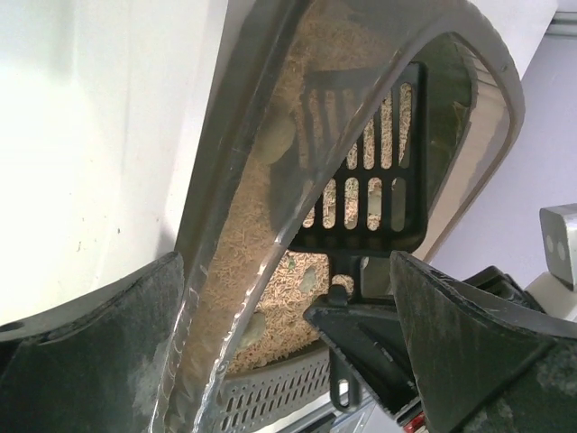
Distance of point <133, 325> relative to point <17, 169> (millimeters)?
116 mm

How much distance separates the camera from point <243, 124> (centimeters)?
16.8 cm

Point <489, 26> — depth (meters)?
0.178 m

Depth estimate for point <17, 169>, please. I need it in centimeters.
16.3 cm

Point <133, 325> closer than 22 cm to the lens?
Yes

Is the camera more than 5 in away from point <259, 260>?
Yes

